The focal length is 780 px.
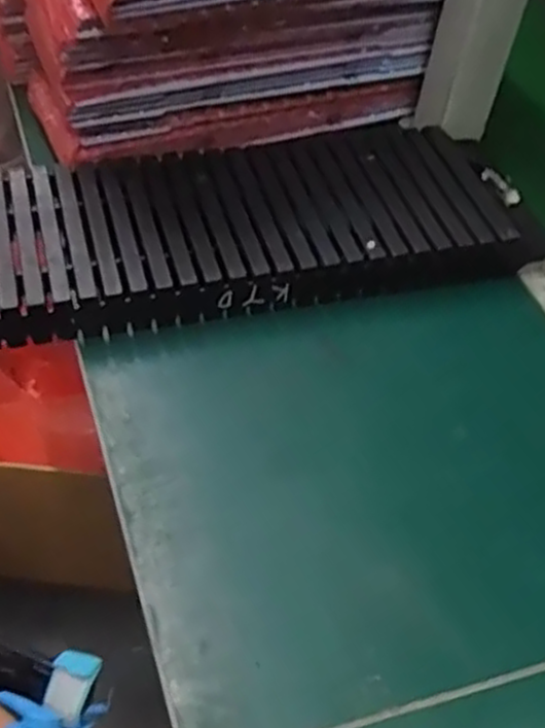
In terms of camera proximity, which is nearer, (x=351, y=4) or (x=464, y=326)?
(x=464, y=326)

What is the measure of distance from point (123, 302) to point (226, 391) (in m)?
0.083

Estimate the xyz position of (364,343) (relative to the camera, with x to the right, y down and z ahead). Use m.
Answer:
(0.057, -0.012, 0.498)

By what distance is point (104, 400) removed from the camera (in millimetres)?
445

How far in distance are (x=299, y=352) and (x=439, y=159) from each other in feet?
0.660

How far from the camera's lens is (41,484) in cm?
89.3

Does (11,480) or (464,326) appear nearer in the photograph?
(464,326)

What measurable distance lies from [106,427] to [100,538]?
0.562 meters

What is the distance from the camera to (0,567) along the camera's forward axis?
97.0cm

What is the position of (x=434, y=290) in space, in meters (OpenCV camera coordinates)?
(0.107, -0.048, 0.534)

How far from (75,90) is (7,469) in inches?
18.72

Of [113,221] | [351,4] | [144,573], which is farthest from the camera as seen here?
[351,4]

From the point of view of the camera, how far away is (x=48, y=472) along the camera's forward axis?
0.884m

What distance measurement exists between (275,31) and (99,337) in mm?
254

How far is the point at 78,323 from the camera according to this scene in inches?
18.61

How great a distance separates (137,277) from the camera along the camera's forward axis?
1.590ft

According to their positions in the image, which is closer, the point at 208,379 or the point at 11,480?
the point at 208,379

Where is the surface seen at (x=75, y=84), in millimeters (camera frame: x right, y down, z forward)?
(-137, -191, 554)

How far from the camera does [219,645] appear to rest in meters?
0.356

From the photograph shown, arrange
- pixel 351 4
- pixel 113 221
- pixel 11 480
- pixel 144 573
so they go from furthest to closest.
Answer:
1. pixel 11 480
2. pixel 351 4
3. pixel 113 221
4. pixel 144 573

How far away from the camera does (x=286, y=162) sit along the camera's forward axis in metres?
0.581

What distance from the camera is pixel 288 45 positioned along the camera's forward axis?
0.590 metres

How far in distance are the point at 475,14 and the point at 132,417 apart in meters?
0.364
